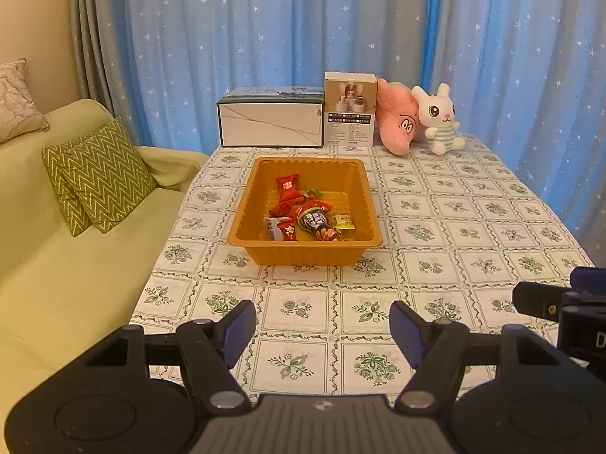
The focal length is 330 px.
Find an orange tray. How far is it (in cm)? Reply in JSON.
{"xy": [342, 179], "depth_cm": 65.0}
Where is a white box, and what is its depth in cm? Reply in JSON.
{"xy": [276, 116], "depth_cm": 78.5}
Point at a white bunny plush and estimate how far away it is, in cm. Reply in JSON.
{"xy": [436, 110], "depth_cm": 77.0}
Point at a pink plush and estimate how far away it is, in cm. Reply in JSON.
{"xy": [397, 108], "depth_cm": 80.9}
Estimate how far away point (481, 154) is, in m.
0.851
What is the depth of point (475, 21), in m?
0.765
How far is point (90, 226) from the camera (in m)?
1.066
